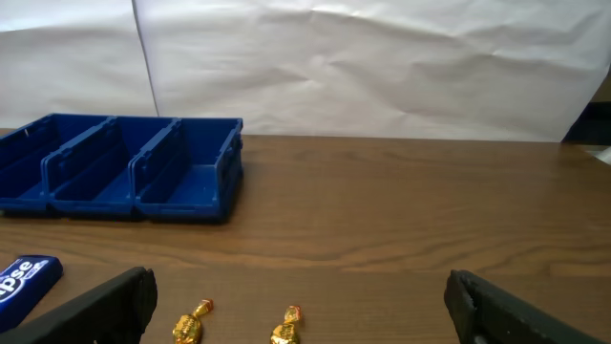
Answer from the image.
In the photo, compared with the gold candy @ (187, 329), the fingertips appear higher.
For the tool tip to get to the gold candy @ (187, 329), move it 97 mm to the left, 158 mm down and 89 mm forward.
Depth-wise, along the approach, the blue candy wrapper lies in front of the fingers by 127 mm.
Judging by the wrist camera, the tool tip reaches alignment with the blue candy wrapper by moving down.
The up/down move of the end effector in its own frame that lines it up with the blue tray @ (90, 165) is 110 mm down.
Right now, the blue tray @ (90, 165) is 423 mm from the gripper tips.
